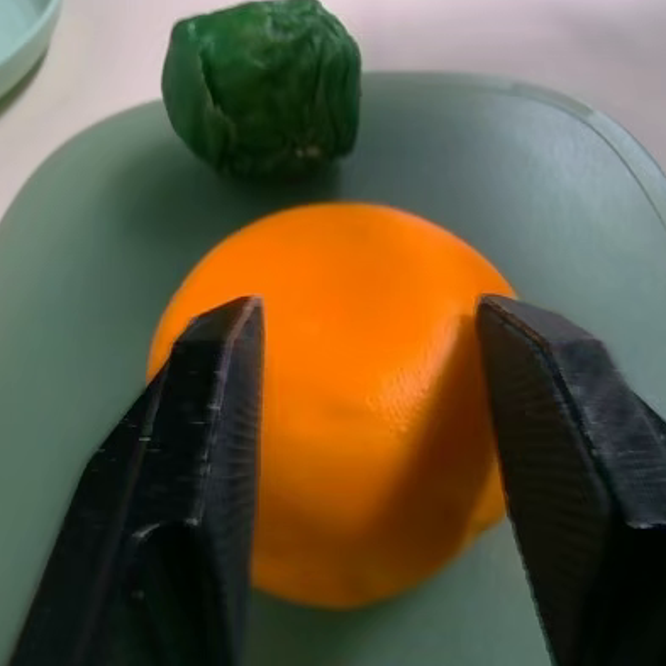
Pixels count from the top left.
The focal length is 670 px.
> the bumpy green ball at pixel <261, 77> how wide
I need it in centimetres.
5.8 centimeters.
> Depth reading at the bumpy green ball at pixel <261, 77>? I need it in centimetres.
18.4 centimeters.
> Between the bumpy green ball at pixel <261, 77> and the orange at pixel <378, 455>, how far is it? I need it in centimetres.
12.1 centimeters.
